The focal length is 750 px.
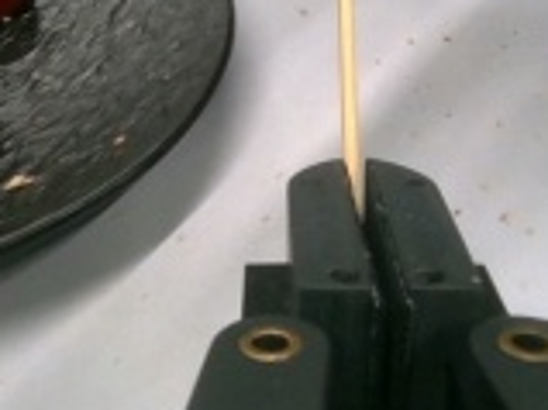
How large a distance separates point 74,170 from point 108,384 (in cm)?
5.1

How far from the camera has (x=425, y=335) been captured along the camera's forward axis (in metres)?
0.07

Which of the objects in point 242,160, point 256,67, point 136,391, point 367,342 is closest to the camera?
point 367,342

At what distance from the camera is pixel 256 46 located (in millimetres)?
250

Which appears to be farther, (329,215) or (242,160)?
(242,160)

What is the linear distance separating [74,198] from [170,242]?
3.1 centimetres

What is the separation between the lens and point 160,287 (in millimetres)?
180

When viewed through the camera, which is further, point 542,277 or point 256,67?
point 256,67

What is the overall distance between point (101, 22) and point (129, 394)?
0.407ft

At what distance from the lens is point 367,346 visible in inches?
2.97

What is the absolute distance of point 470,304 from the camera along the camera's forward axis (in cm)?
7.1

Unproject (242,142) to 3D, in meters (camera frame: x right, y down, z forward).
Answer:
(-0.009, -0.018, 0.217)

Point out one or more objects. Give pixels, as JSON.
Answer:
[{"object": "skewer", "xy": [346, 29]}]

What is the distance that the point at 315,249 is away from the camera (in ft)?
0.27

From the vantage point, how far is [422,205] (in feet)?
0.29

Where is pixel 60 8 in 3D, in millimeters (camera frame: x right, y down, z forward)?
(-69, -63, 239)

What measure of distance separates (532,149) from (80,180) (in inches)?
5.17

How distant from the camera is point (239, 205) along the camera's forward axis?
200mm
